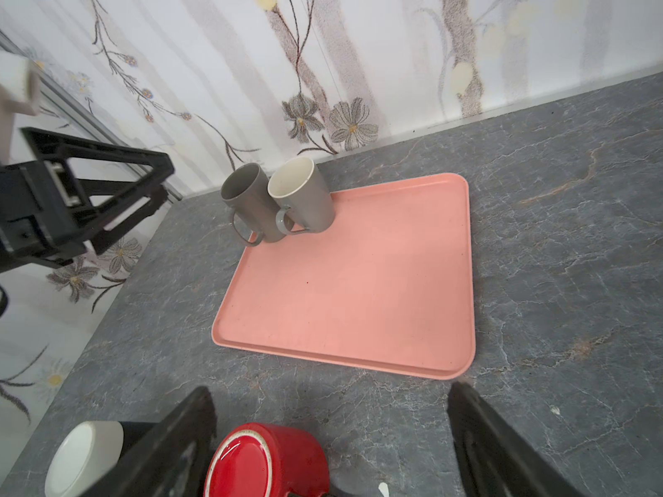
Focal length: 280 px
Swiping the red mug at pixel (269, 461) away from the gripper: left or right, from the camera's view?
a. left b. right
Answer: a.
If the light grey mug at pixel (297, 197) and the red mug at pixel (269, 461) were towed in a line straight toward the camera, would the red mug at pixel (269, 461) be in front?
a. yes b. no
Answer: a.
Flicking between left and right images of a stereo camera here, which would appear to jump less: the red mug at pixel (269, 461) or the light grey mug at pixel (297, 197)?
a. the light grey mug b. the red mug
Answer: a.
